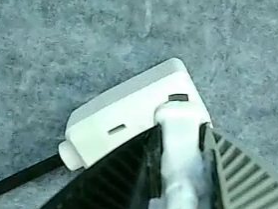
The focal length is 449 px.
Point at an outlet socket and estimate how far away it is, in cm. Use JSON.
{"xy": [125, 117], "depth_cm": 16.0}
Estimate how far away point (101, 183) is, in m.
0.105
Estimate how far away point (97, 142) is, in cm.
16.1
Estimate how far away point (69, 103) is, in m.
0.173
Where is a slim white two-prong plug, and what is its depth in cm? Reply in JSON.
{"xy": [176, 177], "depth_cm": 12.3}
